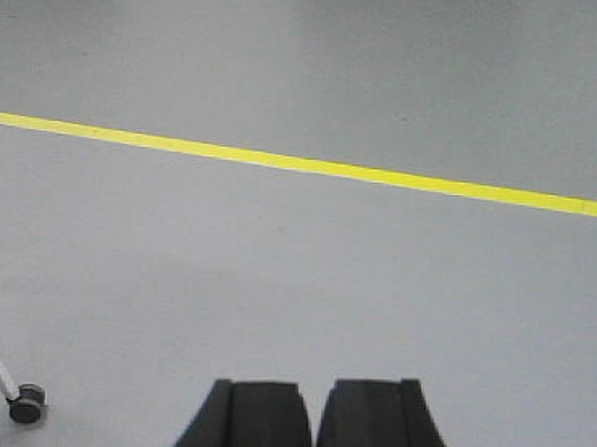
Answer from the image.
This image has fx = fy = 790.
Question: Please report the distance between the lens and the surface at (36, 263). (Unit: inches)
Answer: Estimated at 62.9 inches.

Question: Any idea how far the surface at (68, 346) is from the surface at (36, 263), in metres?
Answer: About 0.271 metres, straight-line.

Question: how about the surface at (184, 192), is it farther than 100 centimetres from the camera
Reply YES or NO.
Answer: YES

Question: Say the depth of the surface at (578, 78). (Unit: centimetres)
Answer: It's roughly 208.4 centimetres from the lens.

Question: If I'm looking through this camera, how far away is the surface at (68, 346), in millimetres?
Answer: About 1394 millimetres from the camera.

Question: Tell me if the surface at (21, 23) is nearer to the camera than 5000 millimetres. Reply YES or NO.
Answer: YES

